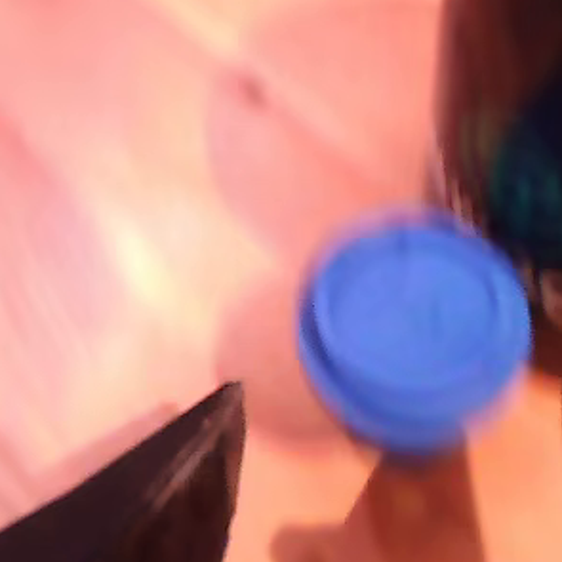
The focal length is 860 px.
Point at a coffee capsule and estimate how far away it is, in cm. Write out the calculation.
Position in the image: (416, 332)
Endpoints: (327, 250), (493, 407)
Size in the image = sqrt((493 - 327)^2 + (407 - 250)^2) = 228 px
Real size ≈ 3.6 cm
Depth = focal length * real size / size in the image = 860 * 3.6 / 228 = 13.6 cm
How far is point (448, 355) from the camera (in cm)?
12.9
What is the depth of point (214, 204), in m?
0.204
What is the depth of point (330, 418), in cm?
17.4
